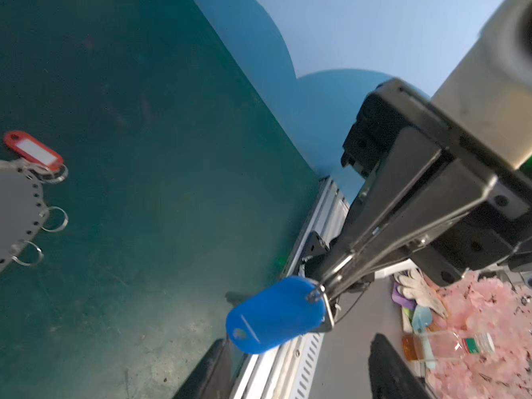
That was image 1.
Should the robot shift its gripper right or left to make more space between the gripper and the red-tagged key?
Right.

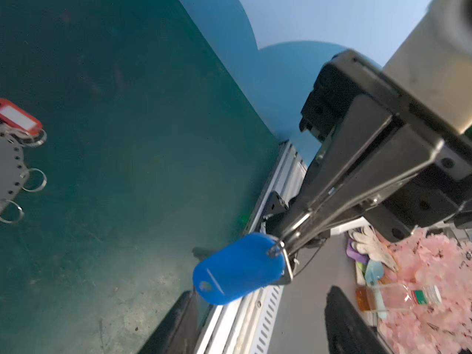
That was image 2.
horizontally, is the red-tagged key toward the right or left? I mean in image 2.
Left.

